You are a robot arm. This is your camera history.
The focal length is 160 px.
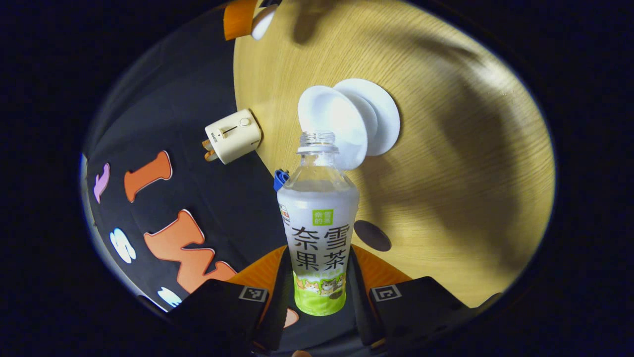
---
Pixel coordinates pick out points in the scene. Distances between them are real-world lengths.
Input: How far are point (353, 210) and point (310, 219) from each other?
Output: About 31 mm apart.
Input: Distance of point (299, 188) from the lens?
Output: It's about 98 mm away.
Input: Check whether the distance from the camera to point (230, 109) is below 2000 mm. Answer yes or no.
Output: yes
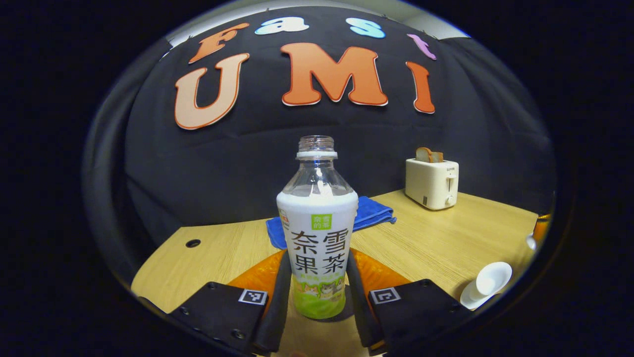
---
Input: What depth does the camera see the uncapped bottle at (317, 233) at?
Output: It's about 93 mm away.
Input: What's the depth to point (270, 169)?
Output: It's roughly 509 mm from the lens.
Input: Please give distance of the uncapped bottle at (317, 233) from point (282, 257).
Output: It's about 53 mm.
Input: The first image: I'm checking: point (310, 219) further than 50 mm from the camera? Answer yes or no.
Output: yes
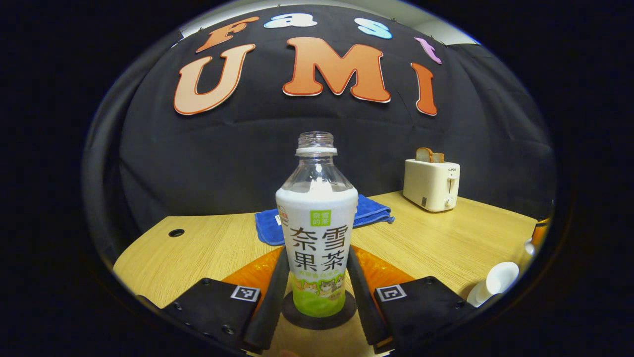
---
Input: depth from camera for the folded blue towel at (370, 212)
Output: The folded blue towel at (370, 212) sits about 390 mm away.
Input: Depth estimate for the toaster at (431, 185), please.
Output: I'd say 393 mm.
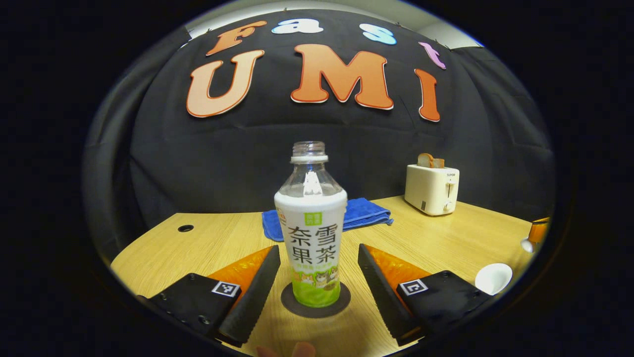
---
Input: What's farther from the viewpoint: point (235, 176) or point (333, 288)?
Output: My answer is point (235, 176).
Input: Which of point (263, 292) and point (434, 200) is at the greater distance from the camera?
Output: Point (434, 200) lies farther out.
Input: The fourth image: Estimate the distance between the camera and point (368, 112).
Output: 507 mm from the camera.
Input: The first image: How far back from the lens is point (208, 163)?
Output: 560 mm or so.
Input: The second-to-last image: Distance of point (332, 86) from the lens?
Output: Around 432 mm.
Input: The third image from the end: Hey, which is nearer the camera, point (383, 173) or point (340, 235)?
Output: point (340, 235)
